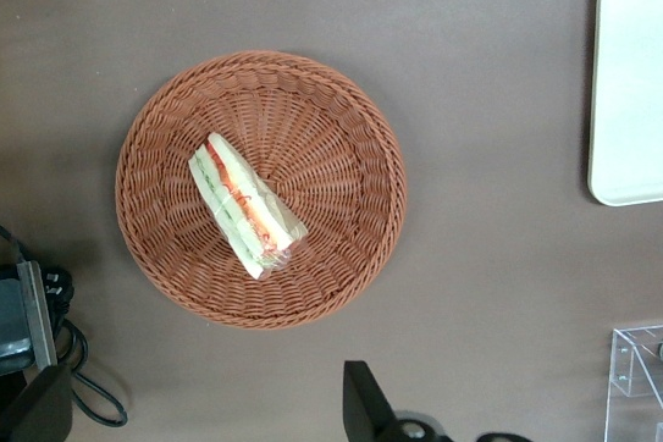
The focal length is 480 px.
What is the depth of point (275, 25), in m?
0.49
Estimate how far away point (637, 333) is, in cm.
58.2
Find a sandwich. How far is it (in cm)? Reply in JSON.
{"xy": [244, 205], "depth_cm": 44.1}
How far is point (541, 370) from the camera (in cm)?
59.3
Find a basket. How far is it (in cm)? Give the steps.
Location: (352, 246)
Endpoints: (115, 190), (405, 190)
Apparent span = 405 - 115 = 290 px
Physical span ≈ 29.3 cm
Distance = focal length · physical span / apparent span = 480 · 29.3 / 290 = 48.5 cm
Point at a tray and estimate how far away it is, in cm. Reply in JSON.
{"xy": [629, 87], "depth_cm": 50.3}
